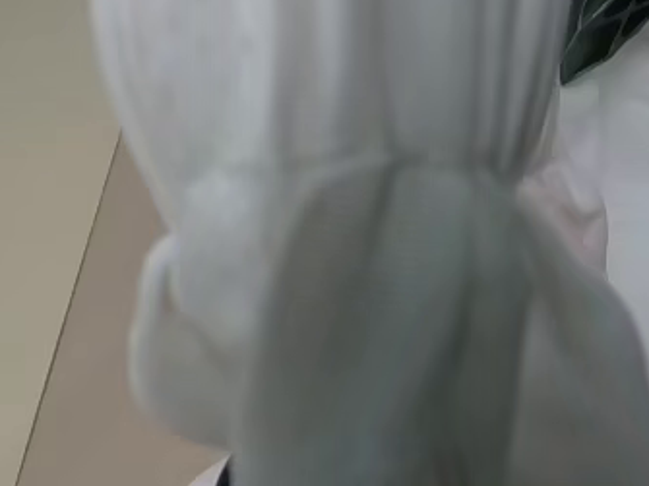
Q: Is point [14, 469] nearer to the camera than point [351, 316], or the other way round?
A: point [351, 316]
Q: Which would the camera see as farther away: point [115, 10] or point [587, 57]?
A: point [587, 57]
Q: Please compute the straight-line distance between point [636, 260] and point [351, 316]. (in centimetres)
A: 20.4 cm
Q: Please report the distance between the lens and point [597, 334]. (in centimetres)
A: 7.1 cm
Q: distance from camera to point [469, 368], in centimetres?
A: 6.3 cm
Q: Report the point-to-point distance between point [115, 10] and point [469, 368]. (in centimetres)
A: 4.6 cm
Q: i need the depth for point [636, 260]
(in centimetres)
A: 24.2 cm
